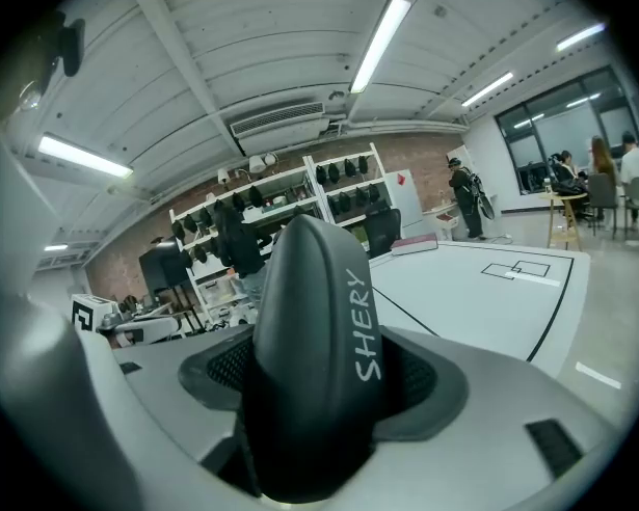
- From this vantage point, how far off is the spot at pixel x=243, y=140? Measure in meters. No need to be exact. Tell me briefly.
- Close to 1.7 meters.
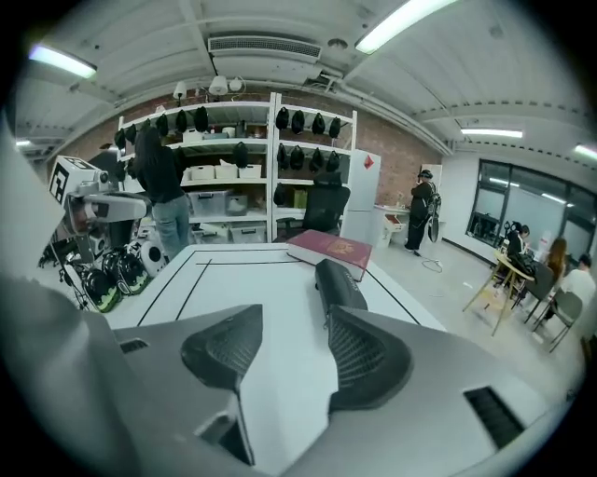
- From this vantage point, how far off is the spot at pixel x=389, y=174? Measure in meters. No need to be exact. Tell me briefly.
- Close to 2.5 meters.
